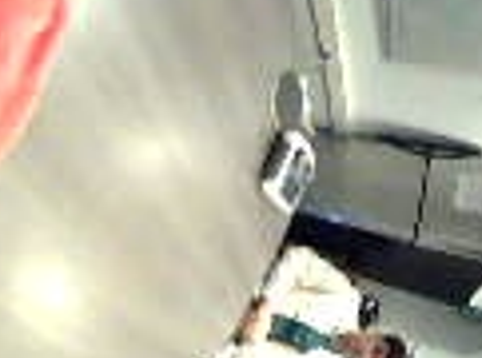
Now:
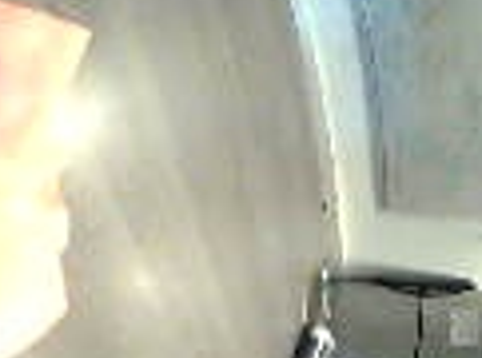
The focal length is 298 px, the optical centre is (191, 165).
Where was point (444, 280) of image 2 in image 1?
[449, 141]
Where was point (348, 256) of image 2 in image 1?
[352, 109]
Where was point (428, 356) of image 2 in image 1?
[430, 217]
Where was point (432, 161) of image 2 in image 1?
[438, 8]
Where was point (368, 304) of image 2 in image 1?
[370, 158]
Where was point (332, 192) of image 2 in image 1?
[333, 40]
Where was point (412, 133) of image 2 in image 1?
out of view
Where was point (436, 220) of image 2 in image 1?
[442, 75]
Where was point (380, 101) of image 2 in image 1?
out of view
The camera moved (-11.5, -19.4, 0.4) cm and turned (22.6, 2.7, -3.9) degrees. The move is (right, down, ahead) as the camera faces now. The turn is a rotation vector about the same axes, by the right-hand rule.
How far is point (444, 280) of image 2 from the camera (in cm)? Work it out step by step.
Same point in image 1: (449, 141)
Lens distortion: too large to triangulate
Depth by eye ≈ 160.3 cm
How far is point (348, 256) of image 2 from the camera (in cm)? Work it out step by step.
Same point in image 1: (352, 109)
Lens distortion: too large to triangulate
Depth by eye ≈ 200.6 cm
